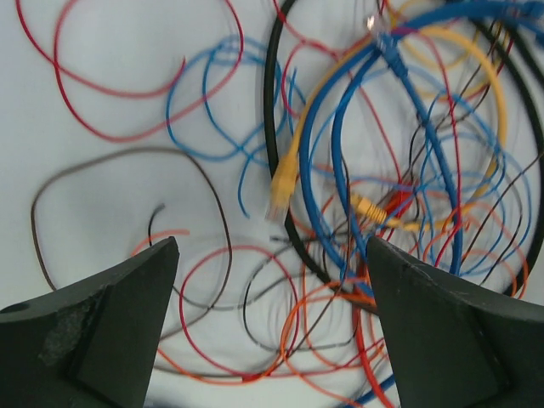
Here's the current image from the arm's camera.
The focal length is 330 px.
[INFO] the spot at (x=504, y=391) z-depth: 2.5 inches
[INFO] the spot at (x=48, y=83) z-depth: 7.4 inches
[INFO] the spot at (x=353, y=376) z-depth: 10.1 inches
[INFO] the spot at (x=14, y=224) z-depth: 7.4 inches
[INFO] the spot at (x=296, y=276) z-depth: 9.2 inches
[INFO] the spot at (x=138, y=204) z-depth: 8.1 inches
